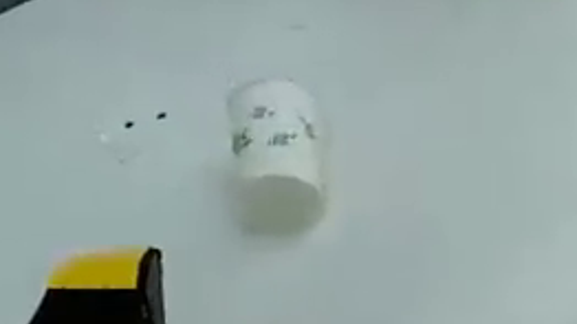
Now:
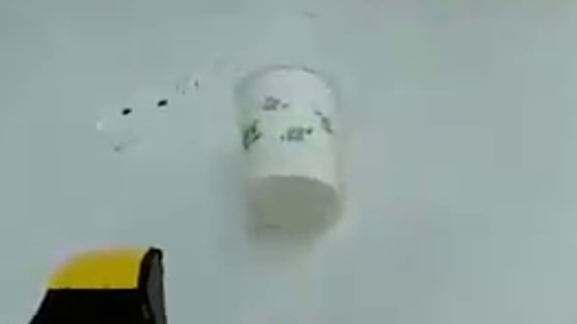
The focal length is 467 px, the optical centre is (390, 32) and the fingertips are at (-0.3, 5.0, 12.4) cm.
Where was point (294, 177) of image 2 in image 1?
[277, 177]
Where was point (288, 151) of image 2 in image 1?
[274, 155]
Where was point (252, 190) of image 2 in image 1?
[242, 194]
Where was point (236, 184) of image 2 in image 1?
[229, 190]
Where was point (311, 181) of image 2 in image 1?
[294, 181]
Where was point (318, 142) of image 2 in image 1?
[301, 146]
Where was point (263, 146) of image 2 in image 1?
[251, 151]
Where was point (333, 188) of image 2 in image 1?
[315, 188]
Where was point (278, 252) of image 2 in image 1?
[269, 254]
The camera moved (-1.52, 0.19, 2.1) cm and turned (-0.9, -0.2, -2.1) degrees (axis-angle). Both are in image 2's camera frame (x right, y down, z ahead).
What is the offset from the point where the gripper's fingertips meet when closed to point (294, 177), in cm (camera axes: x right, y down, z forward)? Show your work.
In image 1: (277, 177)
Lens distortion: too large to triangulate
Depth: about 23.5 cm
Right of the camera: about -5.1 cm
Down from the camera: about 7.7 cm
From the fingertips = (right, down, depth) - fingertips = (-5.1, 7.7, 23.5) - (-0.3, 5.0, 12.4) = (-4.8, 2.7, 11.1) cm
Between the fingers? no
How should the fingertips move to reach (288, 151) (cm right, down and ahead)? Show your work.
In image 1: (274, 155)
Lens distortion: too large to triangulate
Depth: about 24.5 cm
Right of the camera: about -5.6 cm
Down from the camera: about 6.5 cm
From the fingertips = (right, down, depth) - fingertips = (-5.6, 6.5, 24.5) - (-0.3, 5.0, 12.4) = (-5.3, 1.5, 12.1) cm
Between the fingers? no
